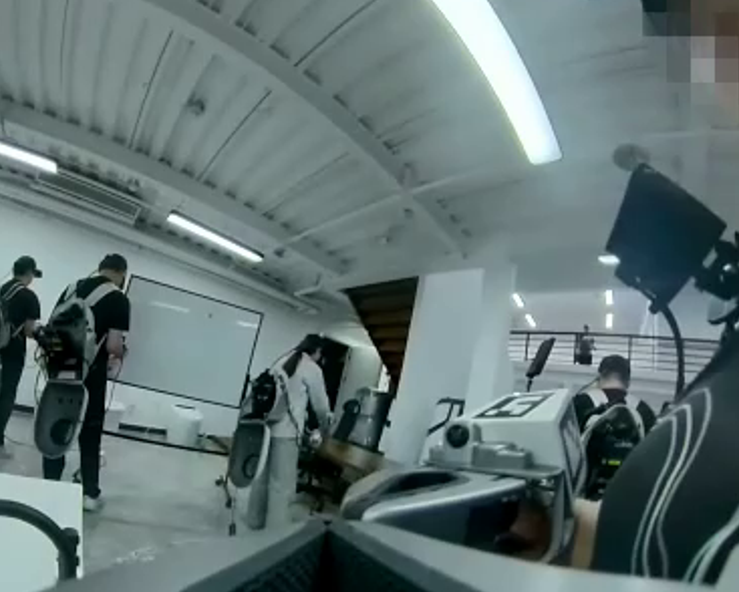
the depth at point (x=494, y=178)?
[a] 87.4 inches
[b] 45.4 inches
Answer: a
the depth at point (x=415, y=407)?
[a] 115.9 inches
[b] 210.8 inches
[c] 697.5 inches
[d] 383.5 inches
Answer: a
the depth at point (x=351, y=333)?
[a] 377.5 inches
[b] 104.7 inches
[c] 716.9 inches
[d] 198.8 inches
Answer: d
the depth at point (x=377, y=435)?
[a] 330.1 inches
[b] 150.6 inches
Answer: b
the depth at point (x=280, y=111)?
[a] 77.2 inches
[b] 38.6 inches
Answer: a
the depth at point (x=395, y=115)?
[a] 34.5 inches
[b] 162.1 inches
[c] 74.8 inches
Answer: c
